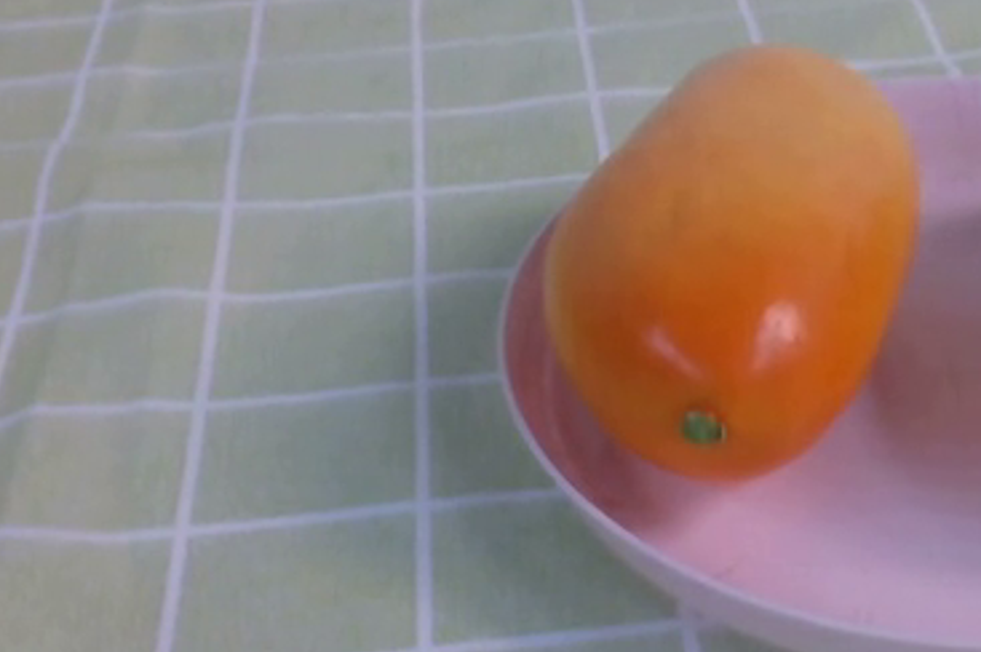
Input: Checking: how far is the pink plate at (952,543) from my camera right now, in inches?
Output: 11.9 inches
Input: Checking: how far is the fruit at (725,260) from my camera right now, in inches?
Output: 11.2 inches
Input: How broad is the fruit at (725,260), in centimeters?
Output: 8.5 centimeters
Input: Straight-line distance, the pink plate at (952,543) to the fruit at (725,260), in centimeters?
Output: 6.9 centimeters
